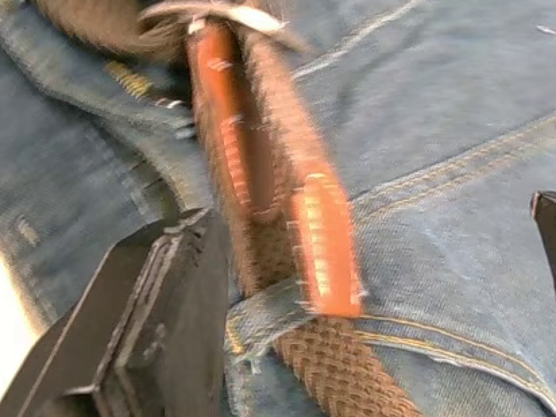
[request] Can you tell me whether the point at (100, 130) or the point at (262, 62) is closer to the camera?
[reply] The point at (262, 62)
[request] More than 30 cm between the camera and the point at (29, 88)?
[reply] No
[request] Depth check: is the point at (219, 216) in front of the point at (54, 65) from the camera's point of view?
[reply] Yes
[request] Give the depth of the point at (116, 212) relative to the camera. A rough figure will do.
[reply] 17 cm
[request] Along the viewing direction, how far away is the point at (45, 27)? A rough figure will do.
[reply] 18 cm
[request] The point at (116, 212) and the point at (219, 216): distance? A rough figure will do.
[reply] 8 cm
